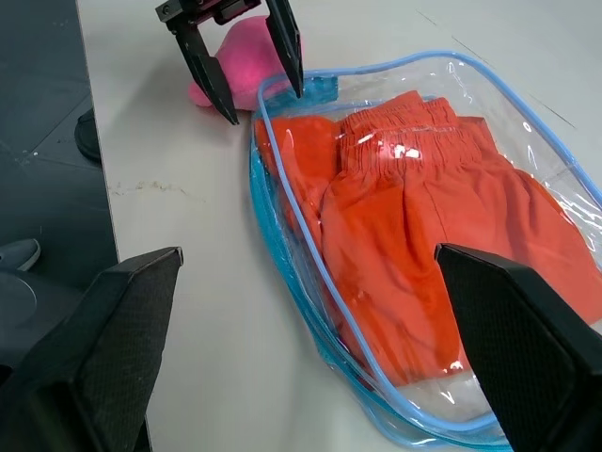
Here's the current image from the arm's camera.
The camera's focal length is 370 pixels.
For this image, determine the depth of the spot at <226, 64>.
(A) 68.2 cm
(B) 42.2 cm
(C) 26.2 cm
(C)
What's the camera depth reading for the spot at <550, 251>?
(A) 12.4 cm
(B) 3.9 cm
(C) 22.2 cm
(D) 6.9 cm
(C)
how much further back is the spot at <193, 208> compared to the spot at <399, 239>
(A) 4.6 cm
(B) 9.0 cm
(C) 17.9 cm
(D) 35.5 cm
(A)
